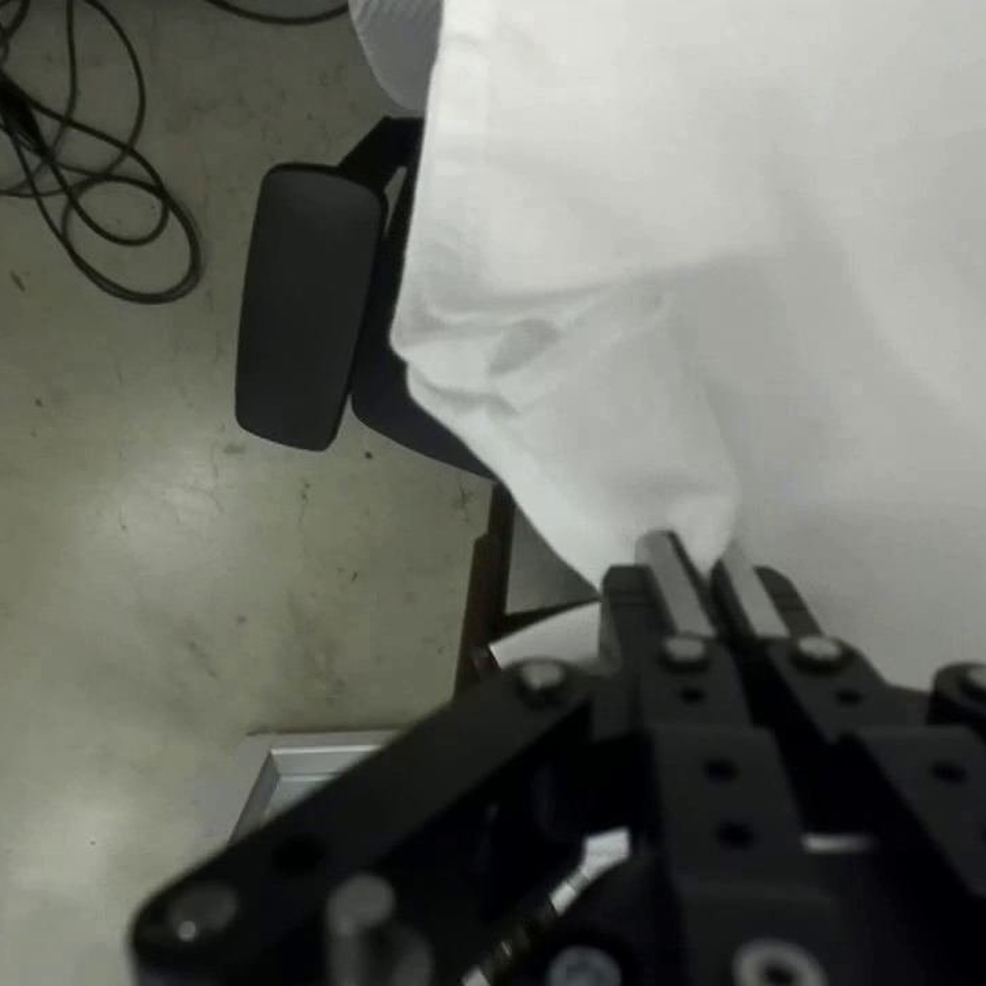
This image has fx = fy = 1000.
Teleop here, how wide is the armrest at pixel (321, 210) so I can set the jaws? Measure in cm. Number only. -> 10
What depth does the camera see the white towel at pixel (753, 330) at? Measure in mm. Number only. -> 190
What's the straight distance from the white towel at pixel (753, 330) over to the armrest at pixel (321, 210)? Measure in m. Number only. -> 0.62
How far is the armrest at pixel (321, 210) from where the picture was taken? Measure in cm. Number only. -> 75
